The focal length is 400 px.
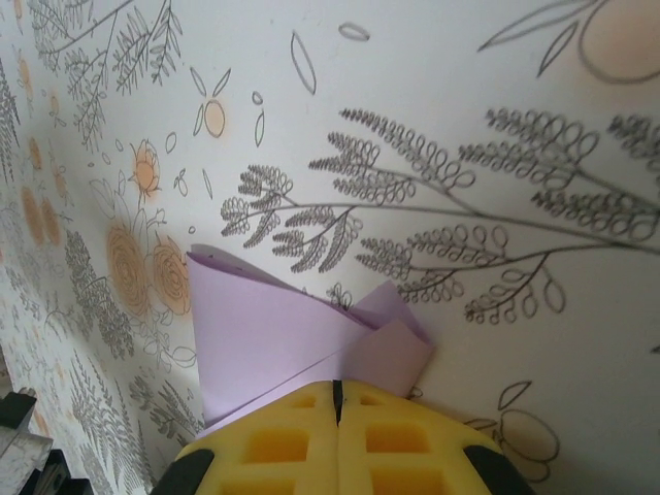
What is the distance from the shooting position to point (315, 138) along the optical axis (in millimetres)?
84

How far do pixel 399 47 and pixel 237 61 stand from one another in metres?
0.045

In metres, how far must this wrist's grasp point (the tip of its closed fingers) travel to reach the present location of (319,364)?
0.009

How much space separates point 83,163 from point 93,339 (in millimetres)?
108

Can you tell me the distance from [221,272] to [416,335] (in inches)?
2.45

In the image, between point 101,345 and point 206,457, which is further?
point 101,345

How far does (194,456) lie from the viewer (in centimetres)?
6.1

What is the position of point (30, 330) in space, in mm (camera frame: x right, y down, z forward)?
(-278, 77, 366)

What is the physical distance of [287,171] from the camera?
92mm

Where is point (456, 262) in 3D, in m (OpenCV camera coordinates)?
(0.021, 0.003, 0.069)

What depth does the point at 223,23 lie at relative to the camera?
9.5cm

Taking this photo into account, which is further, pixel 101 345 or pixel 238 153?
pixel 101 345

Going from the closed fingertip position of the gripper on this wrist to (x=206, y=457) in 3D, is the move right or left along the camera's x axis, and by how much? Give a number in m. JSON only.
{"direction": "left", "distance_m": 0.020}

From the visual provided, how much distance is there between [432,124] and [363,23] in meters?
0.023

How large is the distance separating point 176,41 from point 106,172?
7.7 centimetres

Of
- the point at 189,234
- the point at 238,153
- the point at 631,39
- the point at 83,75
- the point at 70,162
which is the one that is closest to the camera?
the point at 631,39

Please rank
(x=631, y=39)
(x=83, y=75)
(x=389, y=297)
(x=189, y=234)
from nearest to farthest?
(x=631, y=39) < (x=389, y=297) < (x=189, y=234) < (x=83, y=75)

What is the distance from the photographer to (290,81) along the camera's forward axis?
0.279 ft

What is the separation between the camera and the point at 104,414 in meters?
0.253

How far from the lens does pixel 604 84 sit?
50 millimetres

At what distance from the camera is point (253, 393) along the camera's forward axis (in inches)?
4.64

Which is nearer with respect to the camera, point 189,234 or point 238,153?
point 238,153

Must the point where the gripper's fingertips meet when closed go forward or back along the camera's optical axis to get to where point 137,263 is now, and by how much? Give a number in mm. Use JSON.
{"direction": "forward", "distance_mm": 69}

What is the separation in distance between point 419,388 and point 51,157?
0.731 ft

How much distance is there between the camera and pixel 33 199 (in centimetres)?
25.3

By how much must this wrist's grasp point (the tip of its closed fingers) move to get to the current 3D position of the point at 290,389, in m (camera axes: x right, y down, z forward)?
(-0.012, 0.002, 0.012)

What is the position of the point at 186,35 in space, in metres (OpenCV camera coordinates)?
(-0.039, -0.056, 0.106)
